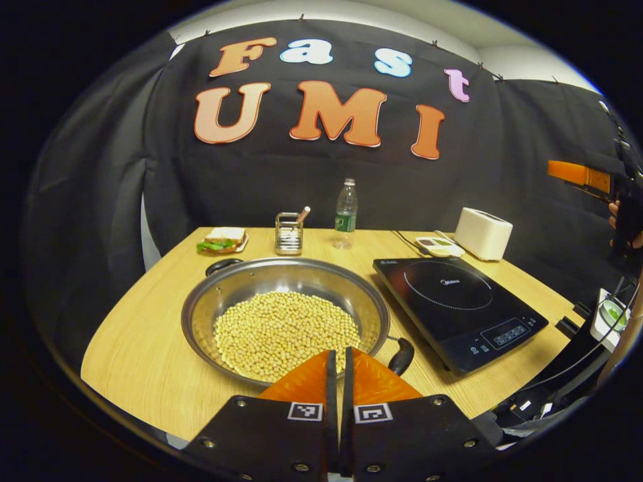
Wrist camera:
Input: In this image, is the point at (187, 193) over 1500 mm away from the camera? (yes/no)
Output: No.
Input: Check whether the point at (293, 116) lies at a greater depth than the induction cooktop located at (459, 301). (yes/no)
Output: Yes.
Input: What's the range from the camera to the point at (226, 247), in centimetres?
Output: About 53.6 cm.
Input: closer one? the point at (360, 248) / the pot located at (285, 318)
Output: The pot located at (285, 318).
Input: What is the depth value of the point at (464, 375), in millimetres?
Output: About 165 mm.
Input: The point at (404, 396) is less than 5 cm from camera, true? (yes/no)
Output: No.
